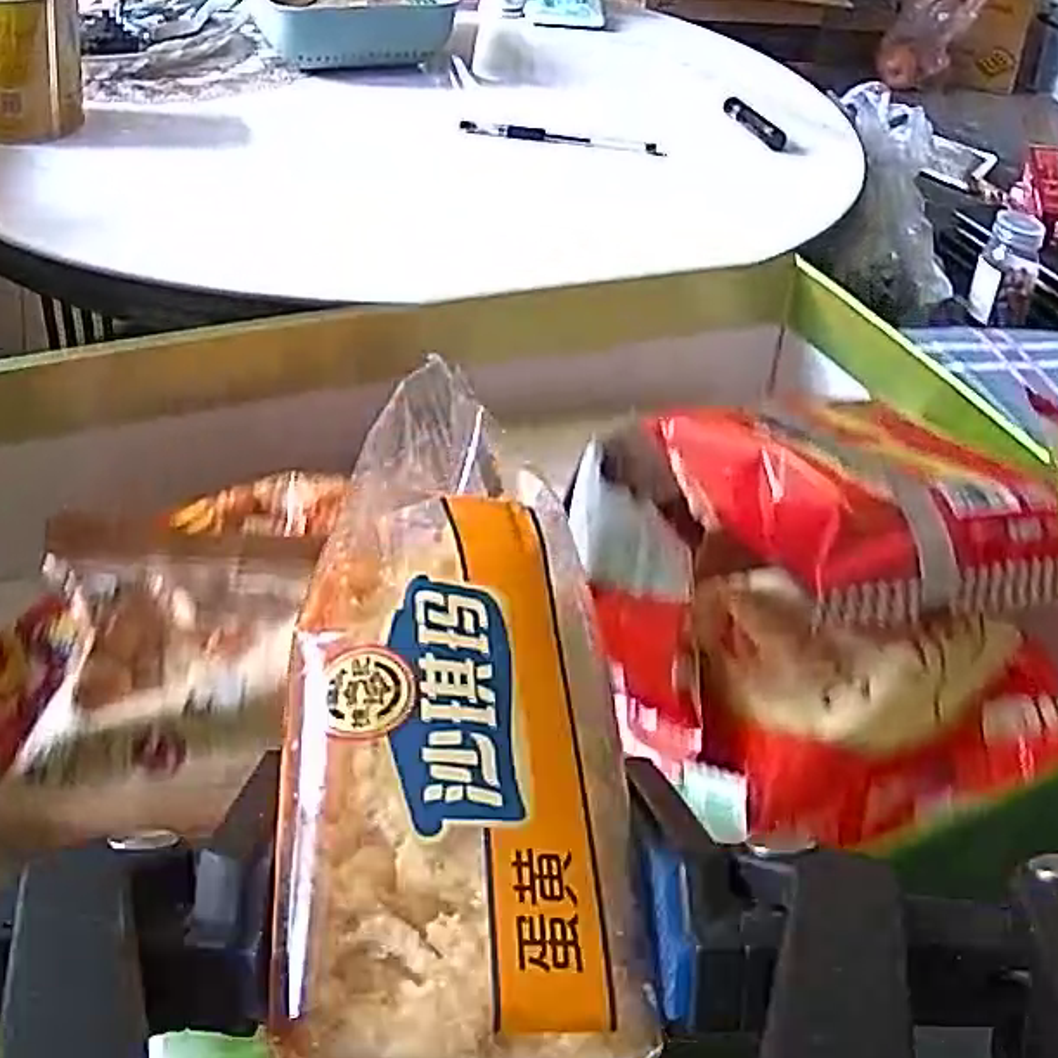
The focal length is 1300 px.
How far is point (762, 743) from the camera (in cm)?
24.6
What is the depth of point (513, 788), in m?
0.114
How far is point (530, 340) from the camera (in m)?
0.373
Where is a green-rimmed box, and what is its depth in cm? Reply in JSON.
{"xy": [144, 423], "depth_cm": 33.6}
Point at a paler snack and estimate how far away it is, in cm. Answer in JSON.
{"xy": [461, 986], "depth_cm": 10.1}
